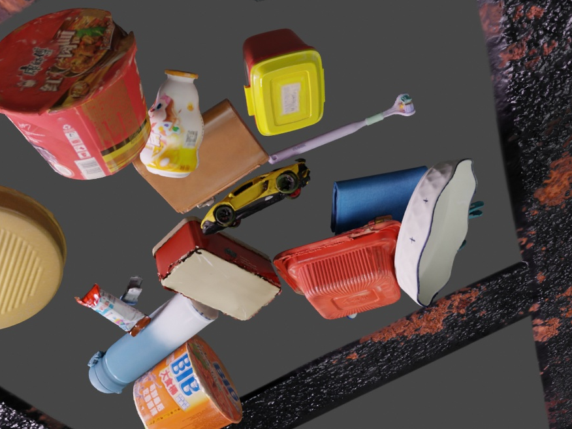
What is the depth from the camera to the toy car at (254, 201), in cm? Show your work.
Opposite edges: (200, 224), (309, 170)
Actual size parallel to the image plane ≈ 15.2 cm
Size in the image = √((309 − 200)² + (224 − 170)²) = 122 px
Focal length ≈ 600 px
Distance from the camera = focal length × actual size / size in the image = 600 × 15.2 / 122 = 74.8 cm
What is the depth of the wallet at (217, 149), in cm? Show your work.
Opposite edges: (155, 191), (248, 128)
Actual size parallel to the image plane ≈ 13.1 cm
Size in the image = √((248 − 155)² + (191 − 128)²) = 112 px
Distance from the camera = focal length × actual size / size in the image = 600 × 13.1 / 112 = 70.2 cm
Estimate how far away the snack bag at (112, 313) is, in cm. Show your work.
Opposite edges: (87, 292), (144, 327)
Actual size parallel to the image plane ≈ 9.2 cm
Size in the image = √((144 − 87)² + (327 − 292)²) = 67 px
Distance from the camera = focal length × actual size / size in the image = 600 × 9.2 / 67 = 82.4 cm
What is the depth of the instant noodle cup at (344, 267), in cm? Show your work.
Opposite edges: (275, 267), (400, 224)
Actual size parallel to the image plane ≈ 18.7 cm
Size in the image = √((400 − 275)² + (267 − 224)²) = 132 px
Distance from the camera = focal length × actual size / size in the image = 600 × 18.7 / 132 = 85.0 cm
